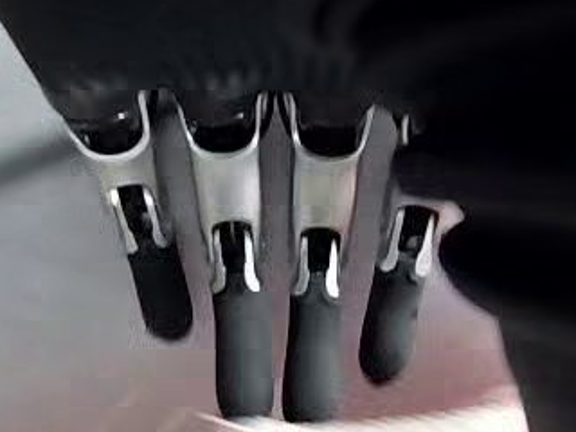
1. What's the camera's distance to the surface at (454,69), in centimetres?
6.2
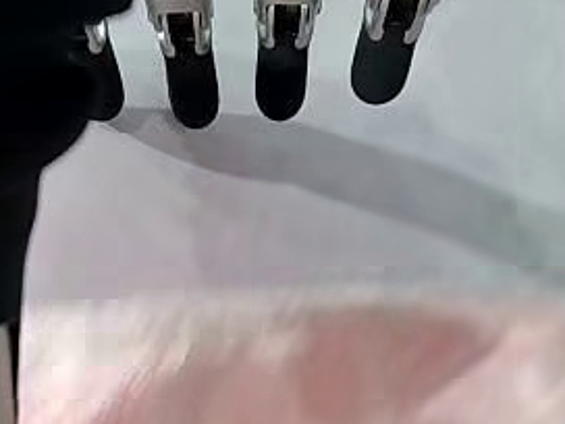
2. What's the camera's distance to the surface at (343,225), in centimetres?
22.8
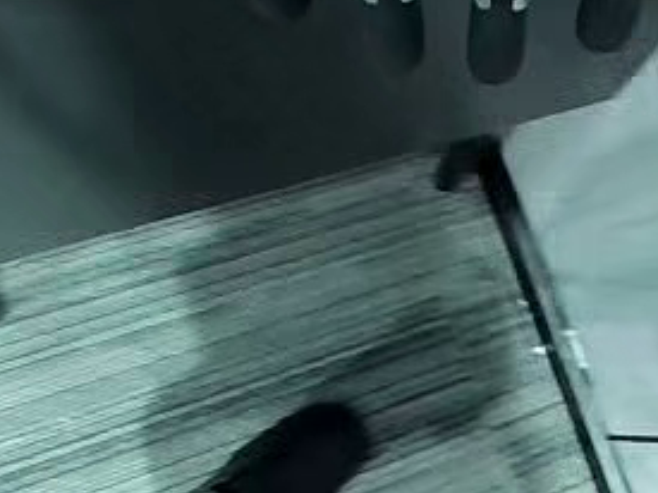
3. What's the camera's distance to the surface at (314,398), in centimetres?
65.8
